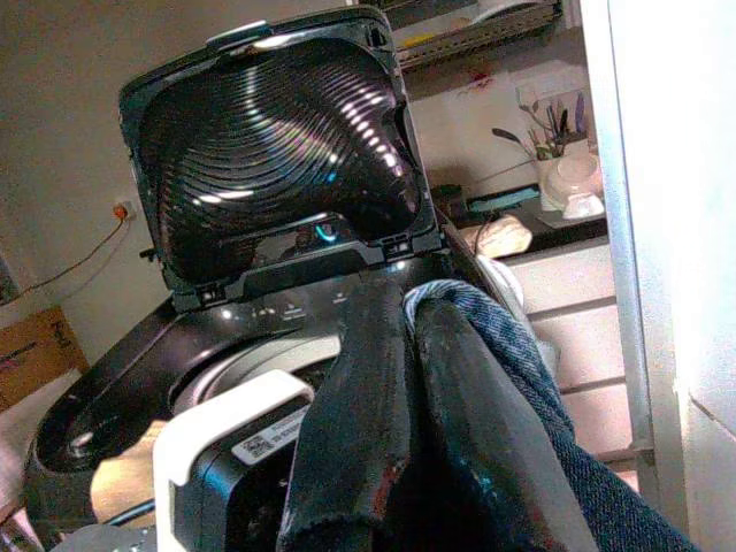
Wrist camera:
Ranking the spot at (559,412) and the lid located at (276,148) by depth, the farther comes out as the lid located at (276,148).
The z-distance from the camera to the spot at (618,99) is 11.3 inches.
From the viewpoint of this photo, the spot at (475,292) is 4.0 inches away.
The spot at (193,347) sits 29.4 inches from the camera.
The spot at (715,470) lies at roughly 13.2 inches from the camera.
